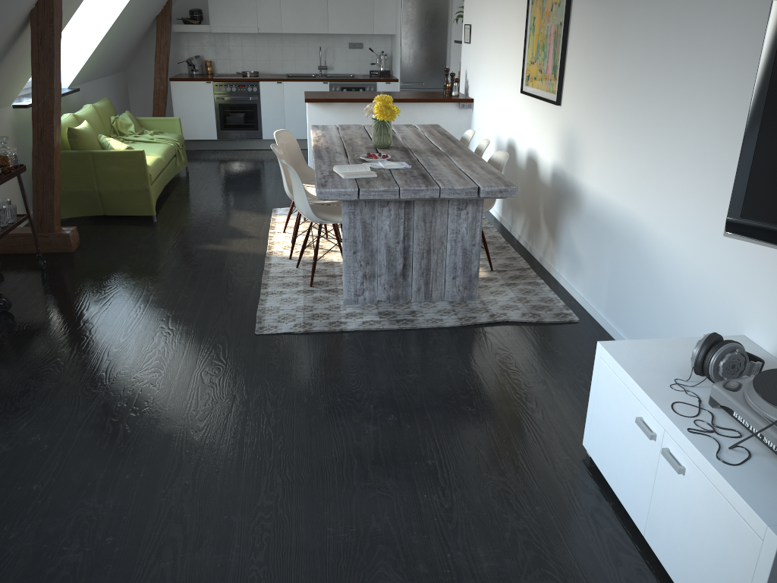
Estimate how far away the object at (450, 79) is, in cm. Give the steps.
Opposite edges: (448, 67), (446, 95)
Actual span ≈ 29.2 cm
Apparent span = √((448 − 446)² + (95 − 67)²) = 28 px
Focal length ≈ 670 px
Distance = focal length × actual span ÷ apparent span = 670 × 29.2 ÷ 28 = 698.7 cm
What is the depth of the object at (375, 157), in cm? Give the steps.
Opposite edges: (360, 157), (390, 156)
Actual span ≈ 20.0 cm
Apparent span = √((390 − 360)² + (157 − 156)²) = 30 px
Distance = focal length × actual span ÷ apparent span = 670 × 20.0 ÷ 30 = 446.7 cm
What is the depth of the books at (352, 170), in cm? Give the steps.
Opposite edges: (337, 174), (375, 172)
Actual span ≈ 22.7 cm
Apparent span = √((375 − 337)² + (174 − 172)²) = 38 px
Distance = focal length × actual span ÷ apparent span = 670 × 22.7 ÷ 38 = 400.2 cm
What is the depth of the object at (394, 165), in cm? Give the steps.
Opposite edges: (373, 163), (411, 166)
Actual span ≈ 23.6 cm
Apparent span = √((411 − 373)² + (166 − 163)²) = 38 px
Distance = focal length × actual span ÷ apparent span = 670 × 23.6 ÷ 38 = 416.1 cm
